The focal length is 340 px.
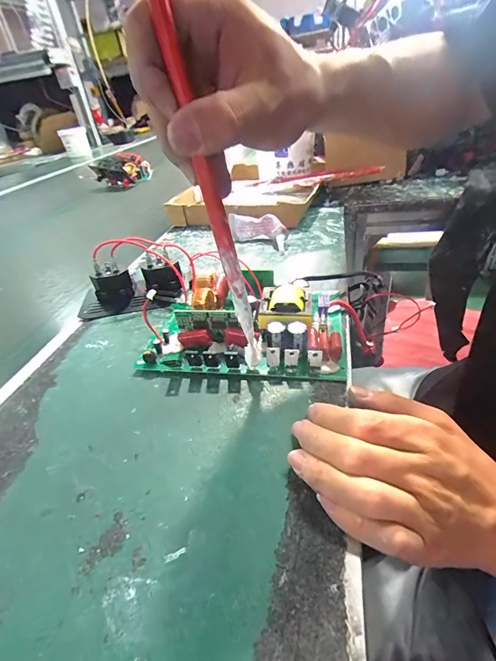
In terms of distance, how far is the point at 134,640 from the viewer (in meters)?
0.144

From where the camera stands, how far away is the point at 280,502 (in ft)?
0.609

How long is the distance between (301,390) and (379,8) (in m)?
0.650

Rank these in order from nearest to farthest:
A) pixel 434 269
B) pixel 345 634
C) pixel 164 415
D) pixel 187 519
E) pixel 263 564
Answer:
pixel 345 634 < pixel 263 564 < pixel 187 519 < pixel 164 415 < pixel 434 269

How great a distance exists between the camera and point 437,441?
19.1 cm

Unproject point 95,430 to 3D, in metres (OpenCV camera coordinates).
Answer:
(-0.107, 0.070, 0.237)

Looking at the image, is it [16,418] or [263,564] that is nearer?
[263,564]

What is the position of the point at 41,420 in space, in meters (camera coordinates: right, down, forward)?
(-0.153, 0.067, 0.251)

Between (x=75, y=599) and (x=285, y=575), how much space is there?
0.099 metres

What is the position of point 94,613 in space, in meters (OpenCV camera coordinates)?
(-0.069, 0.128, 0.153)

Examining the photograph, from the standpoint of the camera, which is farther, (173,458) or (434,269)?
(434,269)

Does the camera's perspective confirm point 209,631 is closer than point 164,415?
Yes

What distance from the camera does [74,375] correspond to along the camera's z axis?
0.289m

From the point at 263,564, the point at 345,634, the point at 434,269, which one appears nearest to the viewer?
the point at 345,634

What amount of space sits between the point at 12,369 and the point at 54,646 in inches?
56.87

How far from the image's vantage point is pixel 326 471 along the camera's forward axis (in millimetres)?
175

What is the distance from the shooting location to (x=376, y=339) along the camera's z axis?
0.343m

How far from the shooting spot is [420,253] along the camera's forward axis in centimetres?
58.7

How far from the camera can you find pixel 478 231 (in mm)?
552

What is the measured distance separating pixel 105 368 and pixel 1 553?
0.468 feet

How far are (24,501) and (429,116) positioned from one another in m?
0.441

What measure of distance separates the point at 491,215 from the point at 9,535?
27.14 inches

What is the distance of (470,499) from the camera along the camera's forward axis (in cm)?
18.6
